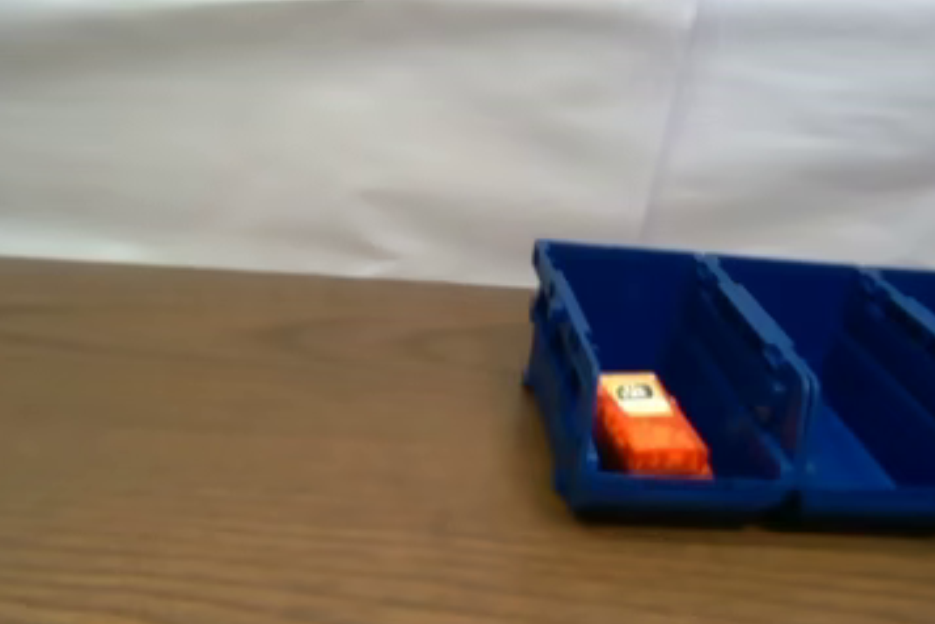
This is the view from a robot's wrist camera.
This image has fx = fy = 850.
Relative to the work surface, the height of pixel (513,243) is 35 mm.
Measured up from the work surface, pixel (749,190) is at 85 mm.
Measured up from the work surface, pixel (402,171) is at 80 mm.
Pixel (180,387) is 0 mm above the work surface.
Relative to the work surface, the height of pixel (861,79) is 164 mm.
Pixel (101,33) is 151 mm above the work surface.
